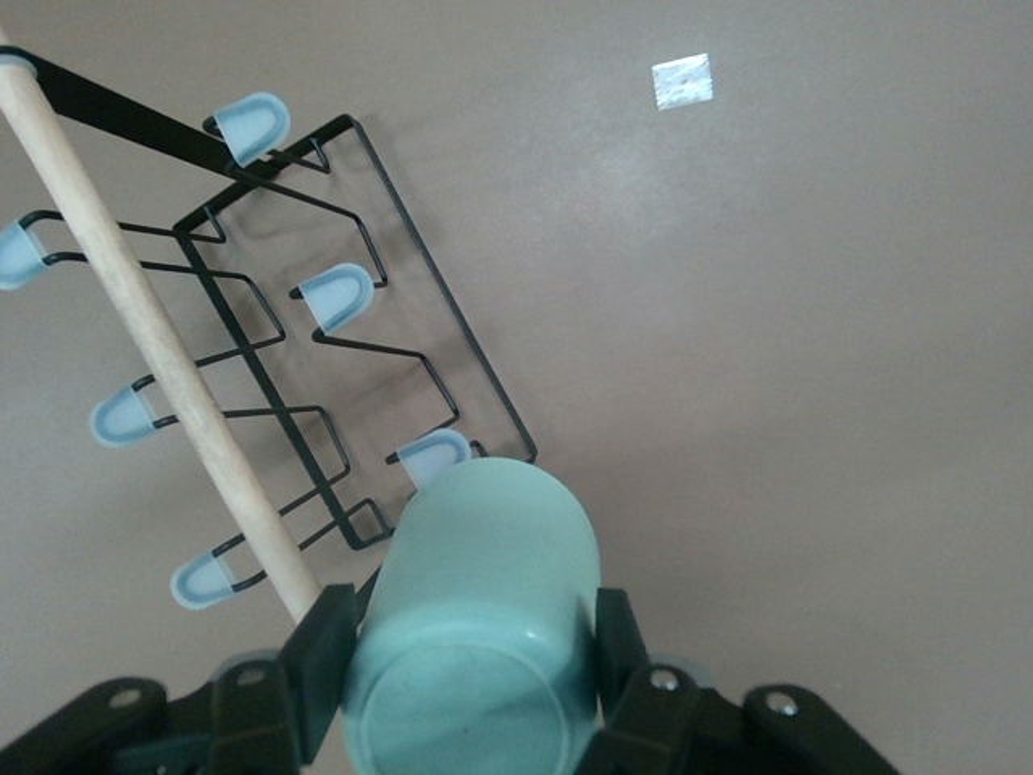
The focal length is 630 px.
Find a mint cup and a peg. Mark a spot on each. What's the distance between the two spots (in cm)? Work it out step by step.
Mint cup: pixel (472, 646), depth ~ 12.9 cm
Peg: pixel (428, 456), depth ~ 25.3 cm
Offset across the image ~ 3.8 cm
Depth offset = 25.3 - 12.9 = 12.4 cm
Total distance = sqrt(offset across the image**2 + depth offset**2) = sqrt(3.8**2 + 12.4**2) = 13.0 cm
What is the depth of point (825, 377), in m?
0.35
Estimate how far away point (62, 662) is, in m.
0.44
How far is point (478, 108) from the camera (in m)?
0.35
